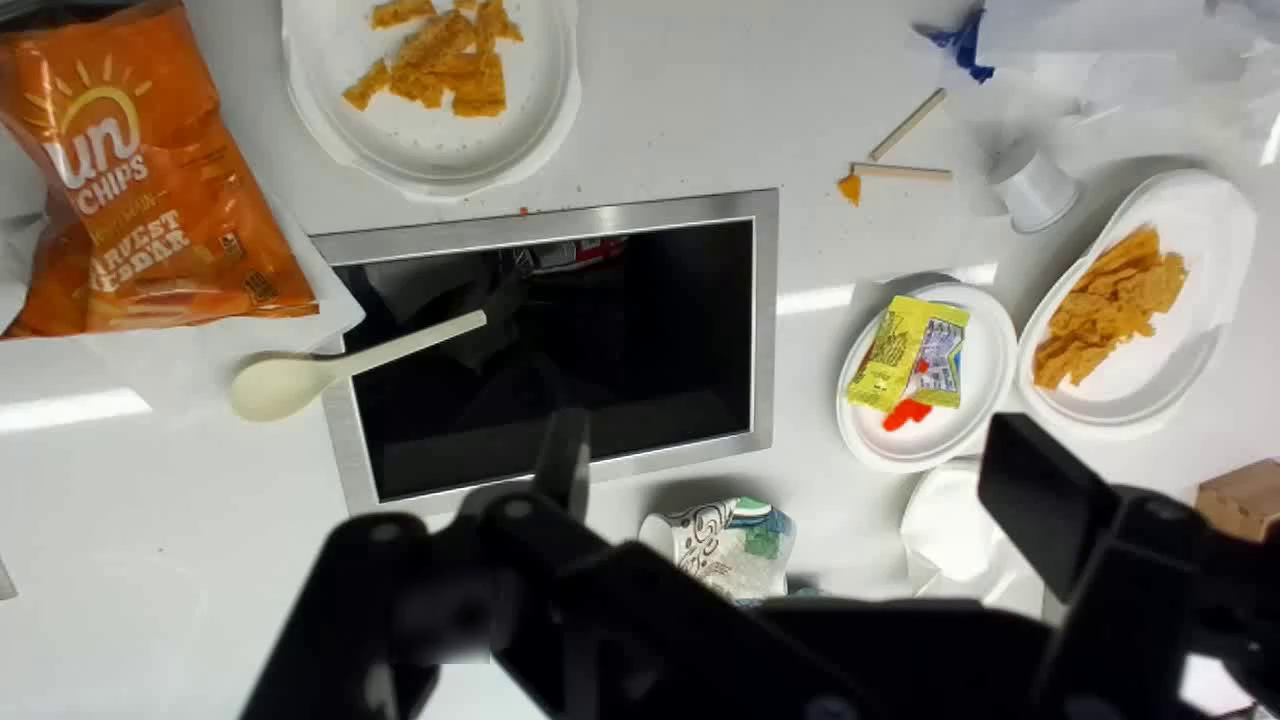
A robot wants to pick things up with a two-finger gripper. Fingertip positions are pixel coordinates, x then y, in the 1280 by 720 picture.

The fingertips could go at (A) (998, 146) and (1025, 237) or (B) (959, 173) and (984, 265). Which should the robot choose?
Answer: A

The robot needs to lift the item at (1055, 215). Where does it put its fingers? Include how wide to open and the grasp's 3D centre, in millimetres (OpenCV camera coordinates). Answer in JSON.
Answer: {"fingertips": [[988, 218], [1053, 152]], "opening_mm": 60, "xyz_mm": [254, -121, 498]}

